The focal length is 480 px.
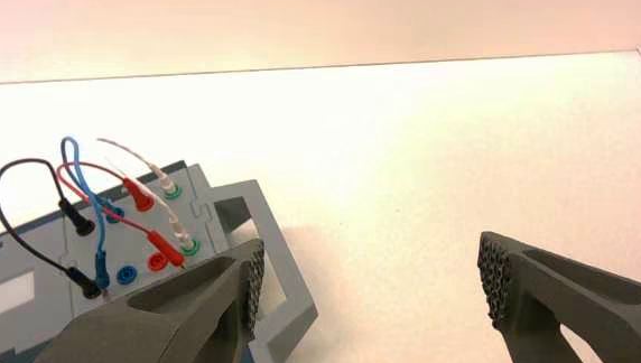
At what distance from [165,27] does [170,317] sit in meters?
0.492

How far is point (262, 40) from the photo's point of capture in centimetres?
52.8

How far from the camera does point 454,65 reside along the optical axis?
1.811ft

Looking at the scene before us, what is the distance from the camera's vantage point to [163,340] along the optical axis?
8.0 centimetres

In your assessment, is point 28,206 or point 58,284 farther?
point 28,206

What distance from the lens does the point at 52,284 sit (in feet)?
1.114

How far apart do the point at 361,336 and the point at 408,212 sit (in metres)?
0.123

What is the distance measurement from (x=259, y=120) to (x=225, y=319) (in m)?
0.424

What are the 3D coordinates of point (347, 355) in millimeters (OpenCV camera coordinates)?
(21, 132, 363)

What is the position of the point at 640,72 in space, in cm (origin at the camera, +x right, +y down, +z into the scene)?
(35.8, -12.3, 51.2)

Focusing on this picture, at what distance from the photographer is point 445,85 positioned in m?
0.531

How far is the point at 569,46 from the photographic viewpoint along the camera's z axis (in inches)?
20.72

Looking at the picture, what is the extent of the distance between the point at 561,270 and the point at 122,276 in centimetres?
29.9

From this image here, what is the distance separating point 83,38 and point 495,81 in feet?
1.514

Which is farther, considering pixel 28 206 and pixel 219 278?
pixel 28 206

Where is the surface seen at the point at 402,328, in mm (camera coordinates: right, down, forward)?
(64, 114, 369)

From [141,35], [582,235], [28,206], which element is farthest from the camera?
[141,35]

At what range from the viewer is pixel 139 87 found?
0.581 m

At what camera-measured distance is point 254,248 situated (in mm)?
137

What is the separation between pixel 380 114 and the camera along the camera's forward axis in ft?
1.685

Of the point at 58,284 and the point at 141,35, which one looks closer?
the point at 58,284

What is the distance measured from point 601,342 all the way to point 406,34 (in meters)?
0.475

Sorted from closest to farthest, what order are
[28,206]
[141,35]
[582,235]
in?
1. [582,235]
2. [28,206]
3. [141,35]
